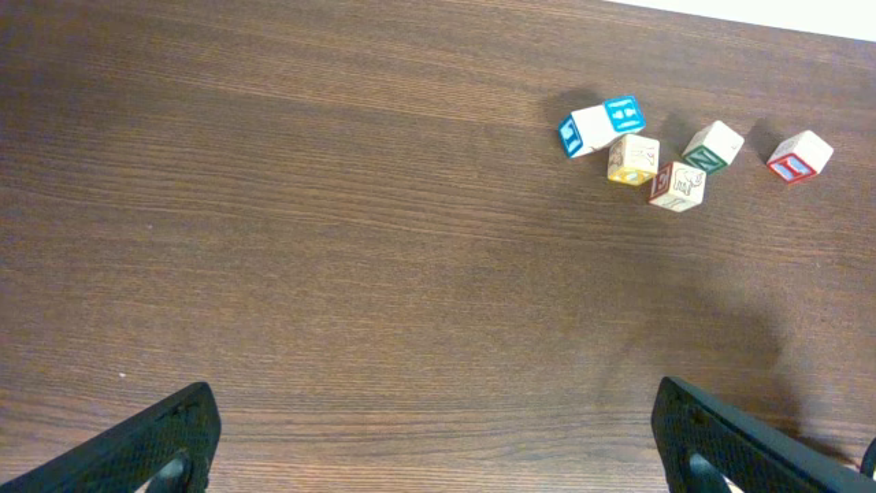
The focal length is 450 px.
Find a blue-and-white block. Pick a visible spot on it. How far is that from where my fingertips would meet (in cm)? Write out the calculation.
Where the fingertips would meet: at (435, 404), depth ≈ 9.5 cm
Blue-and-white block: at (594, 125), depth ≈ 37.1 cm
Forward = object depth − fingertip depth = 37.1 − 9.5 = 27.6 cm
Right of the fingertips ≈ 13.1 cm
Down from the fingertips ≈ -13.6 cm
Total distance = √(forward² + right² + down²) = √(27.6² + 13.1² + (-13.6)²) = 33.4 cm
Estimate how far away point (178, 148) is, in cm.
35.0
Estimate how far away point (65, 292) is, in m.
0.316
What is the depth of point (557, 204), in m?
0.384
